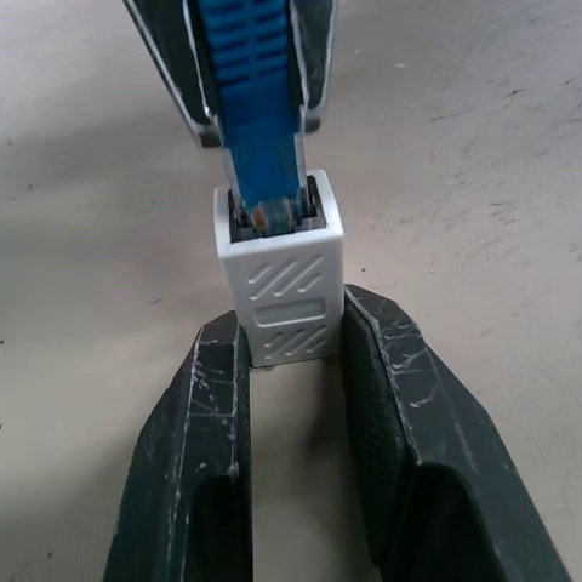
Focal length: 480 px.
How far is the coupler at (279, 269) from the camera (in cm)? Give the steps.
Physical size: about 2.0 cm
Edges: (226, 279), (342, 259)
Size in the image = sqrt((342 - 226)^2 + (279 - 259)^2) = 118 px
Distance from the camera = focal length * physical size / size in the image = 480 * 2.0 / 118 = 8.1 cm
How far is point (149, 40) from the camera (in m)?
0.062
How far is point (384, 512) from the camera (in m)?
0.064
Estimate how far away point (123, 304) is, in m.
0.112
